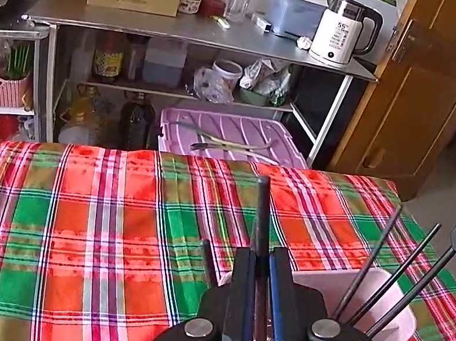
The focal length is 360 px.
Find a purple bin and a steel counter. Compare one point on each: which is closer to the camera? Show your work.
Purple bin: pixel (257, 130), depth ~ 147.0 cm
Steel counter: pixel (176, 29), depth ~ 101.3 cm
Comparison: 101.3 < 147.0
Closer: steel counter
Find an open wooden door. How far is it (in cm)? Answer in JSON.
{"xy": [455, 9], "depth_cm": 121.1}
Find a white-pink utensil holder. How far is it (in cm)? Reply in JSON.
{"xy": [397, 333], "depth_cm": 25.2}
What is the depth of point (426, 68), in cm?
136.9
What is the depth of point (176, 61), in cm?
132.9
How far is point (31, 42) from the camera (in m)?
0.854
